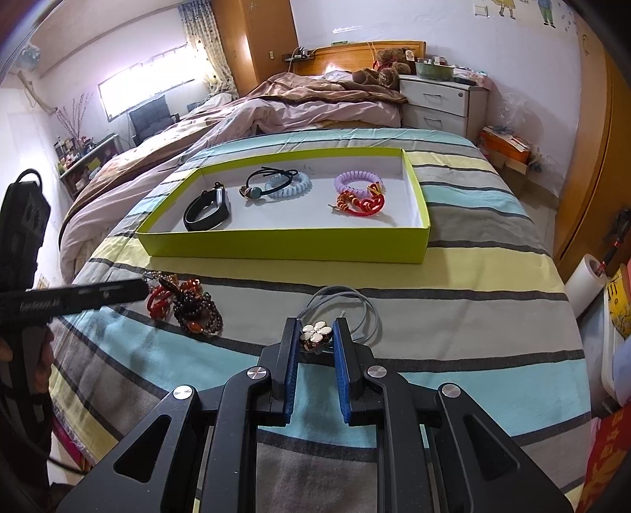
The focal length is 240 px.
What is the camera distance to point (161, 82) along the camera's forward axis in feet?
5.768

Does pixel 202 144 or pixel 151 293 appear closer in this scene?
pixel 151 293

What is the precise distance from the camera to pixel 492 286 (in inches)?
5.60

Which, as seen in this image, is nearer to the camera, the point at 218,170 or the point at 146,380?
the point at 146,380

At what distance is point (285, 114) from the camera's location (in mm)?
863

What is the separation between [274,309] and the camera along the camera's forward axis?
16.1 cm

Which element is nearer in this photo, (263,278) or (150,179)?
(263,278)

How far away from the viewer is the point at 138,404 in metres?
0.115

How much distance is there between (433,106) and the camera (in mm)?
911

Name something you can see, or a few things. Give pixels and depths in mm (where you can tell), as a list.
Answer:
- grey cord (355,304)
- white nightstand (442,103): 863 mm
- paper roll (588,284)
- rumpled pink quilt (276,115): 821 mm
- lime-green tray (284,249): 180 mm

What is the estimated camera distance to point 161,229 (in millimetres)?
246

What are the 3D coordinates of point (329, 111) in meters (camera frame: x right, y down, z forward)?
(0.070, -0.659, 0.898)

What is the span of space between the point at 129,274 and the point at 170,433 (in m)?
0.240

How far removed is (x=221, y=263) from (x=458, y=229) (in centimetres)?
21.1

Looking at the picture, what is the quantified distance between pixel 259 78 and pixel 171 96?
1.111 meters

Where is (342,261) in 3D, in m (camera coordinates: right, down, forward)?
(0.022, -0.003, 0.181)

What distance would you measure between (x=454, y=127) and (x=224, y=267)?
49.11 inches

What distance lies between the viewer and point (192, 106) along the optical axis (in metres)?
2.147
